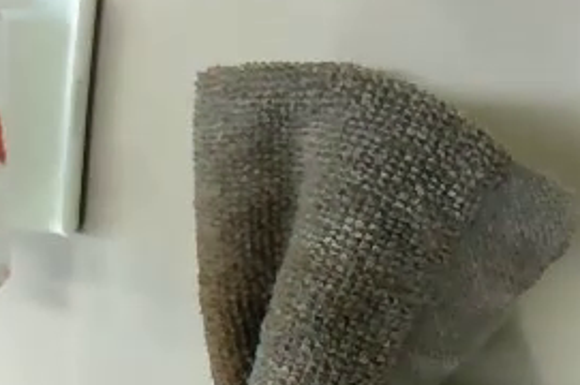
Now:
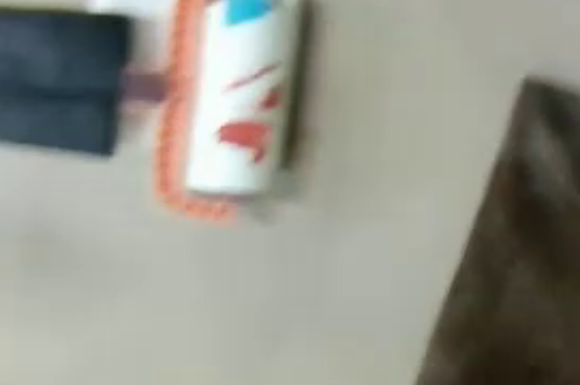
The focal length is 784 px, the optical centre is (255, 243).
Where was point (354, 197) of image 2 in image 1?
[167, 275]
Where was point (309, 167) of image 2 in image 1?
[108, 232]
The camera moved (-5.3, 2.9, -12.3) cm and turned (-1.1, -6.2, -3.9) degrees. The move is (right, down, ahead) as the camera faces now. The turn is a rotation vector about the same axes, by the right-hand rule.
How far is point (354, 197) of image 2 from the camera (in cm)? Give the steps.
Same point in image 1: (167, 275)
Lens distortion: small
Corrected for the turn = (167, 275) rotated by (1.1, 6.2, 3.9) degrees = (251, 257)
Shift in x = 251 − 354 = -103 px
Pixels from centre = 251 − 255 = -4 px
Depth = (focal length × move right − pixels from centre × move ahead) / shift = (784 × (-5.3) − (-4) × (-12.3)) / (-103) = (-4155.2 − 49.2) / (-103) = -4204.4 / (-103) = 40.8 cm
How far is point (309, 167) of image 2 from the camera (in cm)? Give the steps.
Same point in image 1: (108, 232)
Lens distortion: small
Corrected for the turn = (108, 232) rotated by (1.1, 6.2, 3.9) degrees = (196, 210)
Shift in x = 196 − 309 = -113 px
Pixels from centre = 196 − 255 = -59 px
Depth = (focal length × move right − pixels from centre × move ahead) / shift = (784 × (-5.3) − (-59) × (-12.3)) / (-113) = (-4155.2 − 725.7) / (-113) = -4880.9 / (-113) = 43.2 cm
